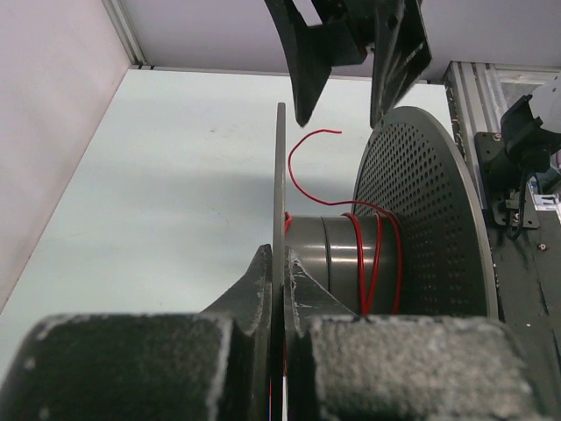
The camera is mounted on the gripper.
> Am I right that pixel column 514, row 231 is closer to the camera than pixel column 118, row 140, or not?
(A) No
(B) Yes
B
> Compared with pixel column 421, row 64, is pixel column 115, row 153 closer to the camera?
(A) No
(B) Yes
A
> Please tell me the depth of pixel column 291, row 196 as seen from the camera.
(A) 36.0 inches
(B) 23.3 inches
B
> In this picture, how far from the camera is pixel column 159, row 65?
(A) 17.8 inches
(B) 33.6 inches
B
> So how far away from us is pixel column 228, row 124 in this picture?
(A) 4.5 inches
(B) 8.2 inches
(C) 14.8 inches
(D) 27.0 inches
D
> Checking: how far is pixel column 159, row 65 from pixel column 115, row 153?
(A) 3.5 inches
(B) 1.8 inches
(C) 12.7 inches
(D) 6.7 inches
C
